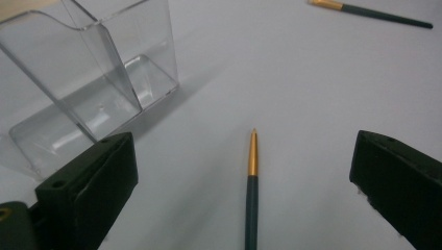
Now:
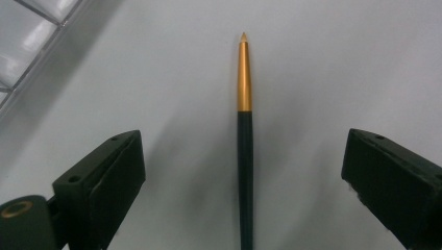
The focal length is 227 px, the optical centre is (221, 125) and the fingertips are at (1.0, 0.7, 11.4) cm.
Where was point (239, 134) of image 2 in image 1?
[248, 192]
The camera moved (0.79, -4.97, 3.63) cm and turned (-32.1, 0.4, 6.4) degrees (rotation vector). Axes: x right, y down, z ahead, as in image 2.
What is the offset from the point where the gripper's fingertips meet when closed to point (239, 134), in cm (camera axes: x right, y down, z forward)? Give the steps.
Match in image 1: (248, 192)
Lens distortion: small
Corrected for the turn = (248, 192) rotated by (32.1, -0.4, -6.4) degrees = (246, 58)
Shift in y = 58 − 134 = -76 px
Pixels from centre = 58 − 125 = -67 px
Depth = (focal length × move down − pixels from centre × move ahead) / shift = (227 × (-4.97) − (-67) × 3.63) / (-76) = (-1128.19 − (-243.21)) / (-76) = -884.98 / (-76) = 11.6 cm
Right of the camera = (x − centre x) × depth / focal length = (239 − 221) × 11.6 / 227 = 0.9 cm
Down from the camera = (y − centre y) × depth / focal length = (134 − 125) × 11.6 / 227 = 0.5 cm
Offset = (right, down, depth) − fingertips = (0.9, 0.5, 11.6) − (1.0, 0.7, 11.4) = (-0.1, -0.2, 0.2) cm
Between the fingers? yes
